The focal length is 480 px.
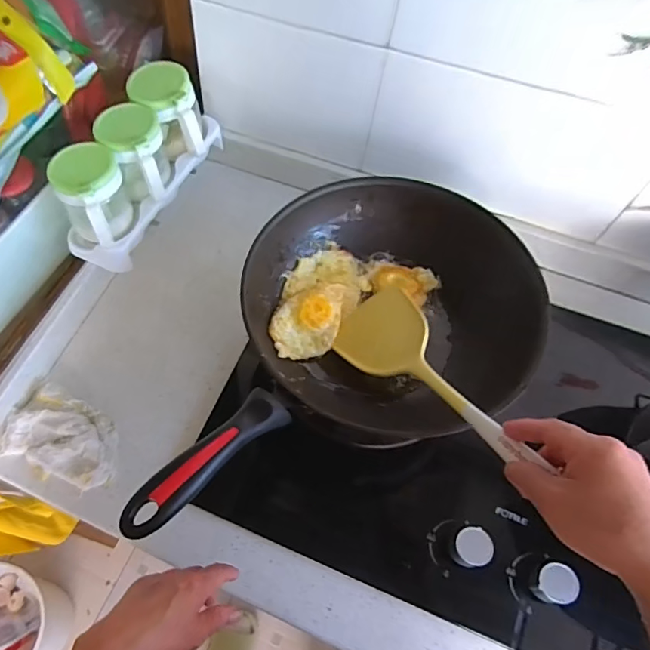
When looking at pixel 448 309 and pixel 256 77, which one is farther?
pixel 256 77

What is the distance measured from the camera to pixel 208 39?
0.678m

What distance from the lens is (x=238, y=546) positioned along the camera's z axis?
0.504m

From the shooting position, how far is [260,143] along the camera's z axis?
2.548 ft

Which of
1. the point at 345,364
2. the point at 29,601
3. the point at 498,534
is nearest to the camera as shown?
the point at 345,364

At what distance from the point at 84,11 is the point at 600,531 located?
761 millimetres

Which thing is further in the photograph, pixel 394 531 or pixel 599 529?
pixel 394 531

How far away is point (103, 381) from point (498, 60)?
58.9 centimetres

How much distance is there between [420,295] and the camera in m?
0.612

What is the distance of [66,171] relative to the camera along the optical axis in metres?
0.572

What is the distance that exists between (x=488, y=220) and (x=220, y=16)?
41.7 cm

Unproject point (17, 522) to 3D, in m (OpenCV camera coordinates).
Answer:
(-0.484, 0.310, 0.647)

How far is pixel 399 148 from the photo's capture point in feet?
2.341

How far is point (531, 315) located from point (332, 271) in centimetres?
22.2

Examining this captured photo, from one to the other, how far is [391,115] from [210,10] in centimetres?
25.9

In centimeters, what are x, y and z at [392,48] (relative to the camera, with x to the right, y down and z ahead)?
(6.6, -30.0, 62.0)

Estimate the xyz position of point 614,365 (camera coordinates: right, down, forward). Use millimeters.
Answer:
(496, 86, 929)

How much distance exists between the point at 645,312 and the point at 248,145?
2.081ft

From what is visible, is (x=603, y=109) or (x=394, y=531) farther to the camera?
(x=394, y=531)

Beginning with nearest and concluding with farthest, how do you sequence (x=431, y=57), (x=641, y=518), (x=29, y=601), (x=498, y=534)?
(x=641, y=518)
(x=431, y=57)
(x=498, y=534)
(x=29, y=601)

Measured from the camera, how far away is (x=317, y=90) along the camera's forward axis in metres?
0.703

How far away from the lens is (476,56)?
60.7cm

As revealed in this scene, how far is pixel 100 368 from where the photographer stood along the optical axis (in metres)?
0.612
